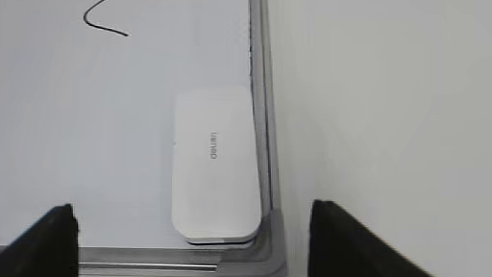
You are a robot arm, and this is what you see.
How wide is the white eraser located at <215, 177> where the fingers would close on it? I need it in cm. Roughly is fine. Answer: 6 cm
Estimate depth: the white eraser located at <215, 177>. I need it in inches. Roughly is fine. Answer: 14 in
